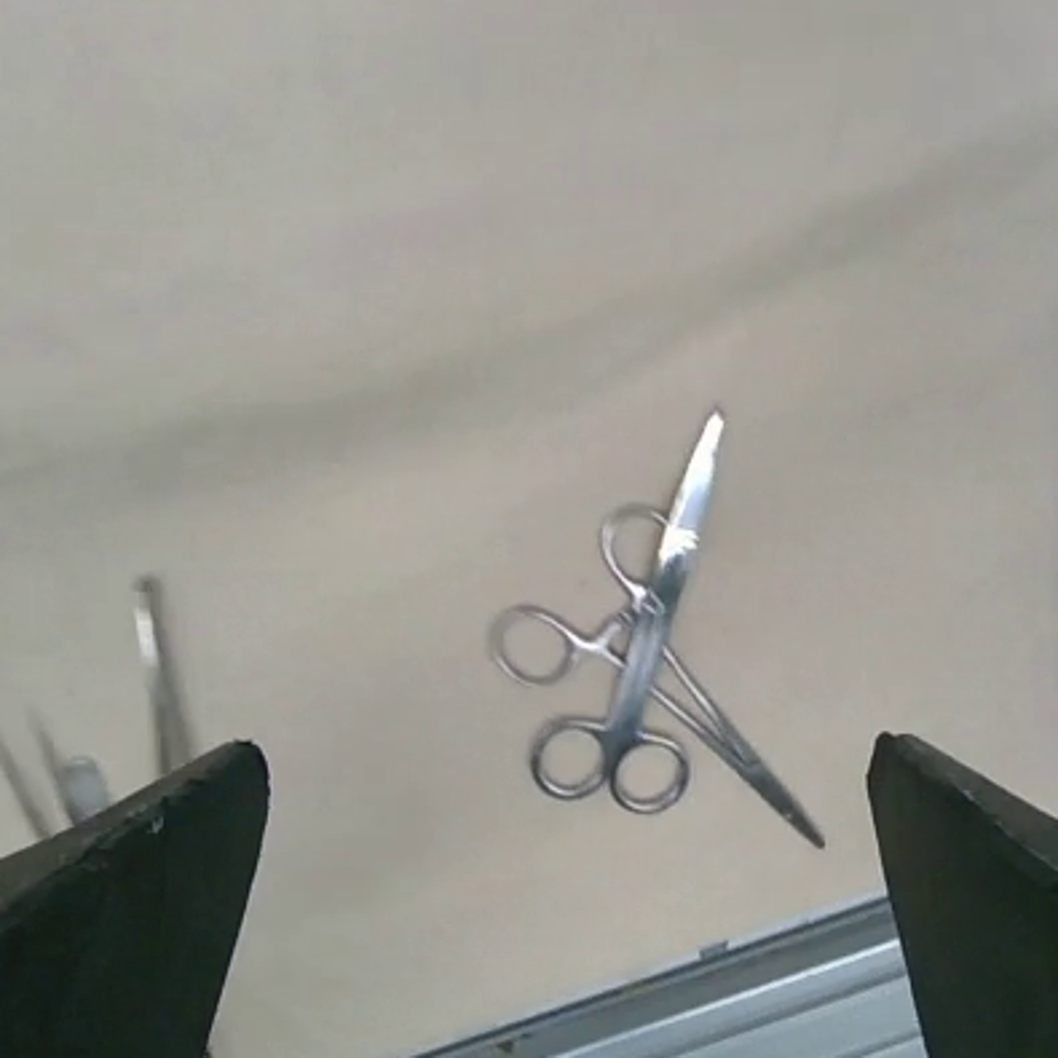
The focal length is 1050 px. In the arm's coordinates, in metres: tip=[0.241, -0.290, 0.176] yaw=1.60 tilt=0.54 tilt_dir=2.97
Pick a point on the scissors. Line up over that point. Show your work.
Scissors: pixel (614, 644)
Going straight down, the gripper lands at: (526, 478)
Offset right in the picture ≈ 0.026 m
Offset up in the picture ≈ -0.055 m
Picture right, in the arm's axes = (cos(yaw), sin(yaw)) = (cos(1.60), sin(1.60)) = (-0.029, 1.000)
Picture up, in the arm's axes = (-sin(yaw), cos(yaw)) = (-1.000, -0.029)
Move = offset right * picture right + offset up * picture up = 0.026 * (-0.029, 1.000) + (-0.055) * (-1.000, -0.029) = (0.054, 0.028) m
New position = tip + move = (0.241, -0.290) + (0.054, 0.028) = (0.295, -0.262) m
Length of the move = sqrt(0.054^2 + 0.028^2) = 0.061 m
Lined up already (within 0.02 m)? 0.061 >= 0.02, so no
